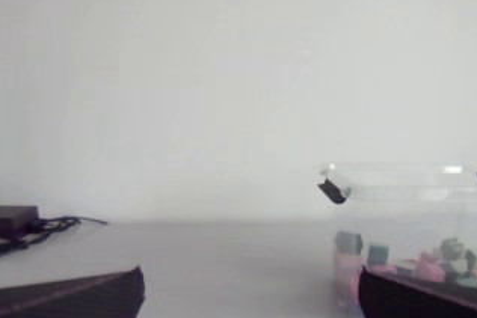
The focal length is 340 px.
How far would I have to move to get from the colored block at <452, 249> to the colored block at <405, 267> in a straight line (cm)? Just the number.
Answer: 6.6
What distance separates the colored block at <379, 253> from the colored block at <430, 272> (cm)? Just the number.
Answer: 8.3
